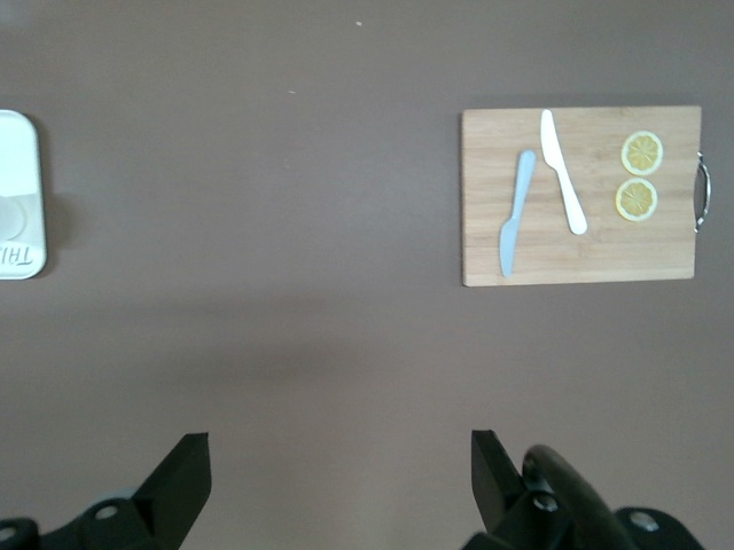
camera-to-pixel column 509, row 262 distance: 24.2 inches
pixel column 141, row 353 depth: 24.4 inches
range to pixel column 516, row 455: 25.8 inches
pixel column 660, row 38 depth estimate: 23.8 inches
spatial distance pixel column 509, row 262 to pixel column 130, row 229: 20.6 inches
